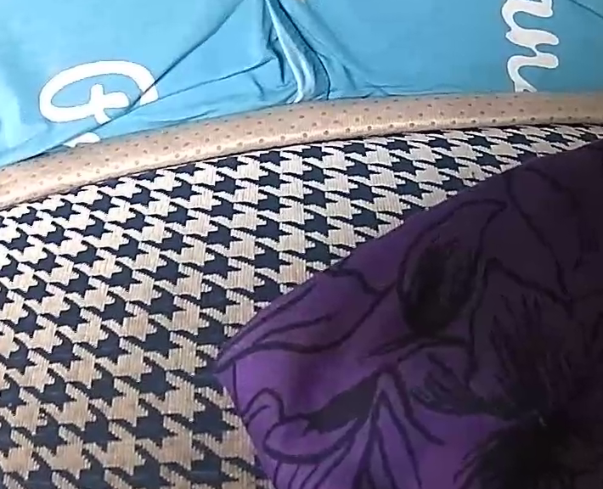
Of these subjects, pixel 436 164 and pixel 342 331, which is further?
pixel 436 164

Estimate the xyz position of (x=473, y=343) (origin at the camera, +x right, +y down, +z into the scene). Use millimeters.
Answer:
(54, 30, 193)

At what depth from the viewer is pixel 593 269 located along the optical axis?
0.687 ft

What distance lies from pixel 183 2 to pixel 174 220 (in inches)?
5.69

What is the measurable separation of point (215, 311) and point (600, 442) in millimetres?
178

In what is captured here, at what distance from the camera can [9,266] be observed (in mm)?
334

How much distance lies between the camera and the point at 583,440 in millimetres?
170

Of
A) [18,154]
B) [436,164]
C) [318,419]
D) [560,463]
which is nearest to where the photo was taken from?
[560,463]

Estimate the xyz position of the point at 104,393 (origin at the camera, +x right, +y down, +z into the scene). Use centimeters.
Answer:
(-8.7, 6.2, 26.1)

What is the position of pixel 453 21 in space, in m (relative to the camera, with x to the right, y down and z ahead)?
(0.094, -0.147, 0.384)

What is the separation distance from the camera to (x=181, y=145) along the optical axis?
0.384 metres

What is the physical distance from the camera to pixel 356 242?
310mm

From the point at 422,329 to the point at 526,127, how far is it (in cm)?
23.1

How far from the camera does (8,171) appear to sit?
39.2 cm

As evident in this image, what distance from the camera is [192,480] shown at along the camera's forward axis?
0.226m

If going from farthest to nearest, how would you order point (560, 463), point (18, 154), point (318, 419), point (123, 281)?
point (18, 154) > point (123, 281) > point (318, 419) > point (560, 463)

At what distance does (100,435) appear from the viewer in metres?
0.247

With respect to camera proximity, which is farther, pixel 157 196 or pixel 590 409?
pixel 157 196

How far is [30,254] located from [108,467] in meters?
0.155

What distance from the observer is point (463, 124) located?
1.244 ft

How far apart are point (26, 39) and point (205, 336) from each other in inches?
9.76

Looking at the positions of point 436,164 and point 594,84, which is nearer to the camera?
point 436,164

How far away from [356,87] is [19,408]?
0.274 metres
